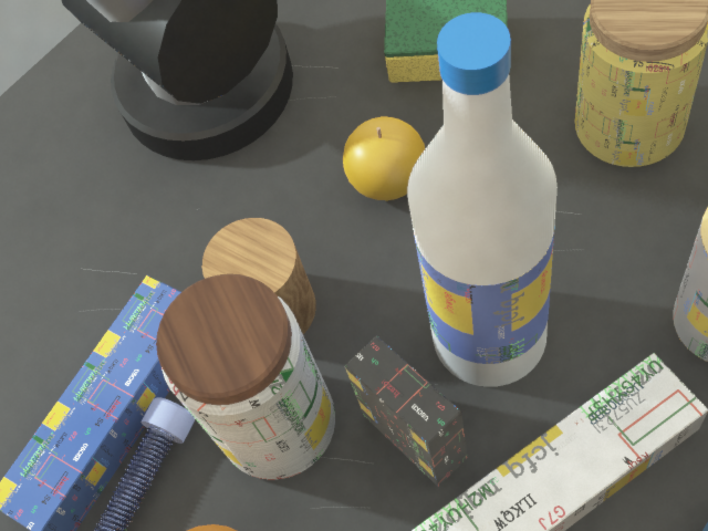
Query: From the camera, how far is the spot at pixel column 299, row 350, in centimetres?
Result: 55.0 cm
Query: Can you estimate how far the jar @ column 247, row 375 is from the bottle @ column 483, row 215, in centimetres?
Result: 14.9 cm
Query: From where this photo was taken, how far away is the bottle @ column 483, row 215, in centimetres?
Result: 48.6 cm
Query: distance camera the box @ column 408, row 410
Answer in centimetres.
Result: 57.0 cm
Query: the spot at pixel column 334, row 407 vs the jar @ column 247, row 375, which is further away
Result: The spot at pixel column 334, row 407
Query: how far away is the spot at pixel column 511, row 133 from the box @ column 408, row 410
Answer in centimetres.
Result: 18.1 cm
